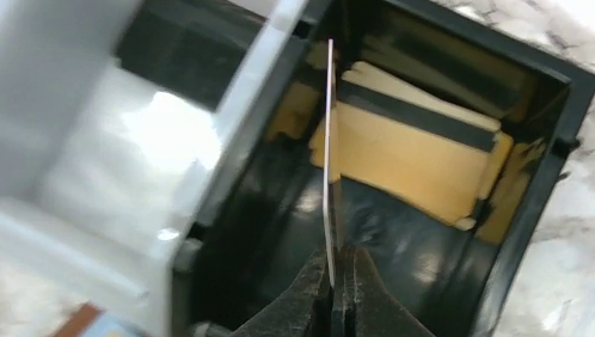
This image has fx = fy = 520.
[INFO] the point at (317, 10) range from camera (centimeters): 21
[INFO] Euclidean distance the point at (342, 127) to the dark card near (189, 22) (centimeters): 10
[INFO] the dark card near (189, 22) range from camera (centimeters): 29
